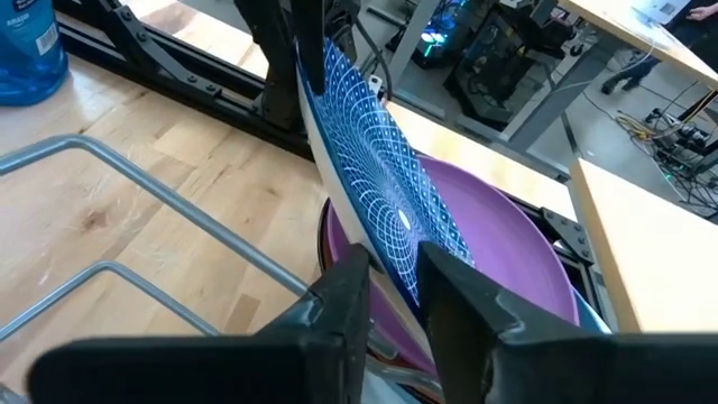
how far in front of the tool tip is the purple round plate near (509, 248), along the approach
(in inches) Reply in plain English.
Still 7.2 inches.
What is the lateral distance, with direction, from the gripper tips to the purple round plate (inches)? Reply in plain English.
Around 4.7 inches right.
